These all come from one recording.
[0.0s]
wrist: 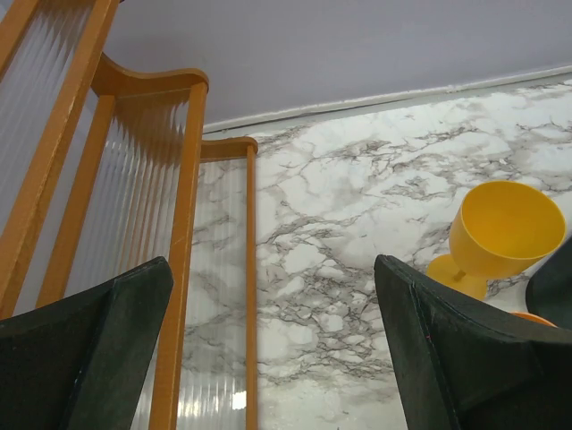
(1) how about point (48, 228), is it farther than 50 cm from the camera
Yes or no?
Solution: No
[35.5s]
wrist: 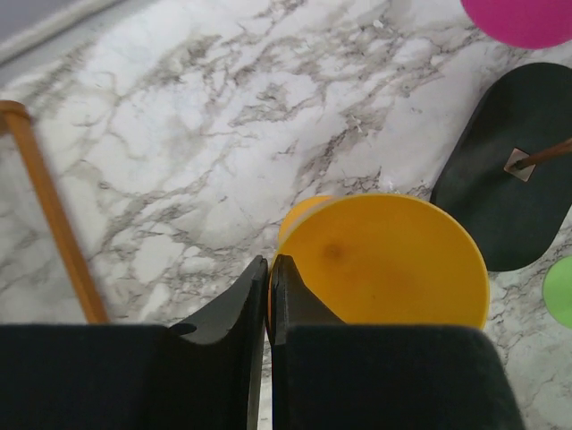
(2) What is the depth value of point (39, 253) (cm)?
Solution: 36.4
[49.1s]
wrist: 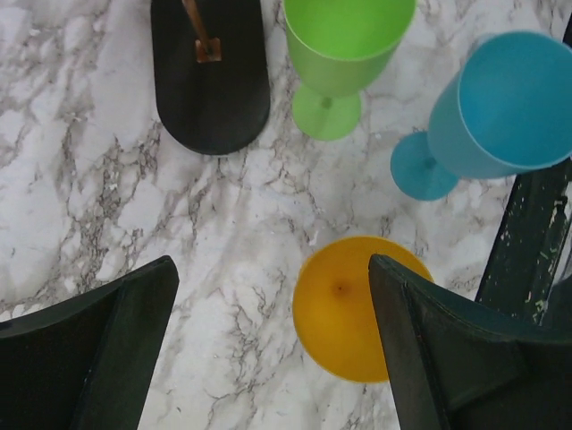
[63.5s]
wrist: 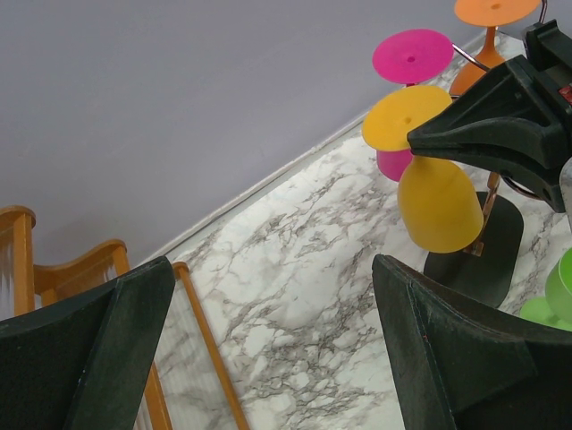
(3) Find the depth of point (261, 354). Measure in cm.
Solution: 56.6
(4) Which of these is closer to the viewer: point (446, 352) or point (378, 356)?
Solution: point (446, 352)
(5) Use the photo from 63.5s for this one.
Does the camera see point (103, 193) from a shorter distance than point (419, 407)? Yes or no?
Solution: No
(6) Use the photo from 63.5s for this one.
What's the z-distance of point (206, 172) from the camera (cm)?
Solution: 68.0
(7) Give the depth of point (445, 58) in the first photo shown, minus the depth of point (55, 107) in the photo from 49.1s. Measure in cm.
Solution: 19.5
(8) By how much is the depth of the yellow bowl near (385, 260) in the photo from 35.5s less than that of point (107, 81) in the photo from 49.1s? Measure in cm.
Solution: 20.7
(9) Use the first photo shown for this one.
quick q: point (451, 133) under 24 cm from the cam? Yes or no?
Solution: No
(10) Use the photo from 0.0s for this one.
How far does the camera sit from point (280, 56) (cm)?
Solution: 54.7
